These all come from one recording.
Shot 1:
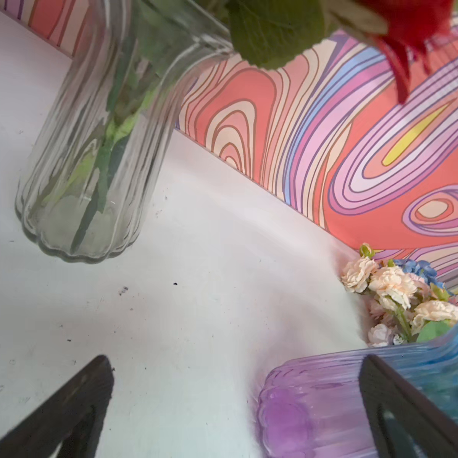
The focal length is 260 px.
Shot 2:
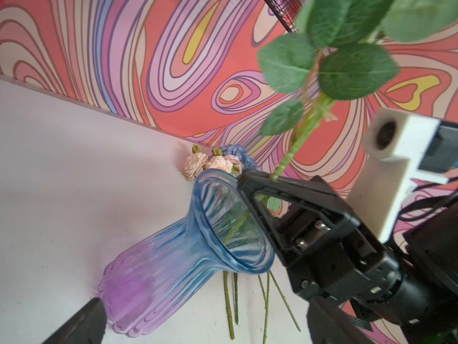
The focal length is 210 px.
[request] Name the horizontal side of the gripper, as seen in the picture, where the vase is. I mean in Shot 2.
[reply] left
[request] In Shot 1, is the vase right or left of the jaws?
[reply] left
